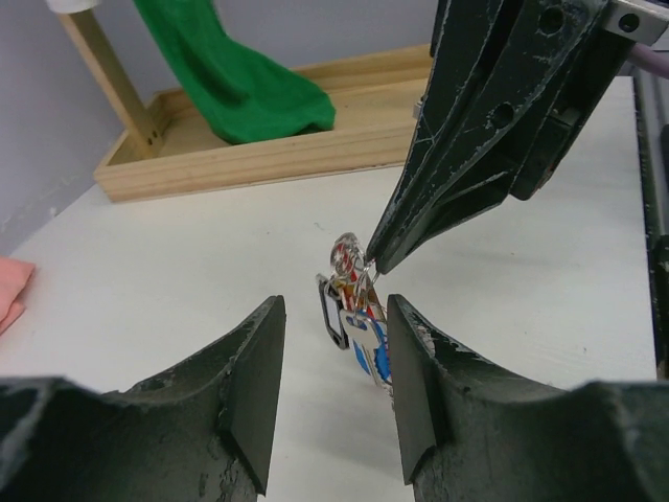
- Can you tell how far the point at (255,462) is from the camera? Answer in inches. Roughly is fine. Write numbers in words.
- Four inches.
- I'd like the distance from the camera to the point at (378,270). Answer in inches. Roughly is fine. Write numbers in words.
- Seven inches.
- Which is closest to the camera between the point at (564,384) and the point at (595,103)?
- The point at (595,103).
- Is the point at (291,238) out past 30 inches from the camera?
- No.
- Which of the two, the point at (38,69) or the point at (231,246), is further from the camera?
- The point at (38,69).
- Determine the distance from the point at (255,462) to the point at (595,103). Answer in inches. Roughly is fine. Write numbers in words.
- Seven inches.
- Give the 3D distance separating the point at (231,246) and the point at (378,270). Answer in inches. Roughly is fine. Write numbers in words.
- Twelve inches.
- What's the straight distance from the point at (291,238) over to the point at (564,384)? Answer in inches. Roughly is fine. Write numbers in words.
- Eleven inches.
